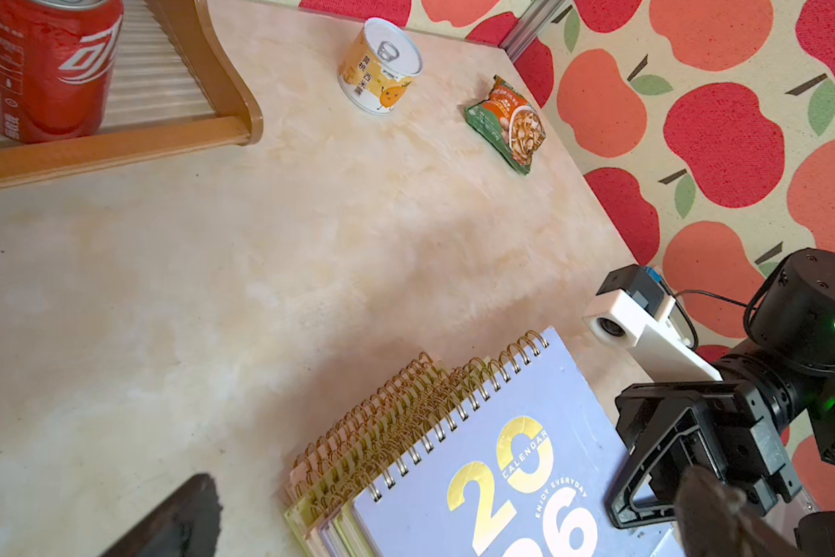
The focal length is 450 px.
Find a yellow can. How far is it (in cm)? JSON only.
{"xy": [379, 66], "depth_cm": 46.5}
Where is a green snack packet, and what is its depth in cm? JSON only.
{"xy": [505, 121], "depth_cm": 63.0}
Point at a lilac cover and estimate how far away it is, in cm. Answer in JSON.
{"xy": [502, 510], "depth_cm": 24.4}
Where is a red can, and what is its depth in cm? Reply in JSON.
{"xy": [33, 31], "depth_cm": 21.3}
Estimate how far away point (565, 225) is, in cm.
64.9
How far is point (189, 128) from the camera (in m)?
0.330
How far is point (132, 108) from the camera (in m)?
0.335
